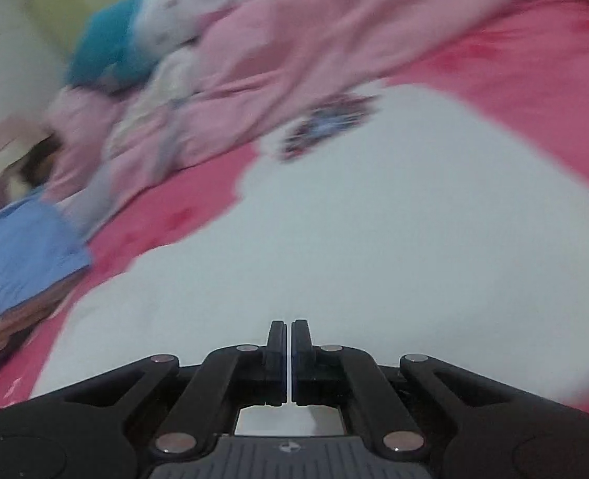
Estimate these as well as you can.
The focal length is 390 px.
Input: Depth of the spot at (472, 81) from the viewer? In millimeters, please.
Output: 323
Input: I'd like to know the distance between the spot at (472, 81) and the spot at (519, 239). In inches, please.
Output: 8.6
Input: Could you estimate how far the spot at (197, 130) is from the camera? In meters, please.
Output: 0.621
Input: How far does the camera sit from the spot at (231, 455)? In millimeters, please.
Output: 53
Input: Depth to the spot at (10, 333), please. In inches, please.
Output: 22.0
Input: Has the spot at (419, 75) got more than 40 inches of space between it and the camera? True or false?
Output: False
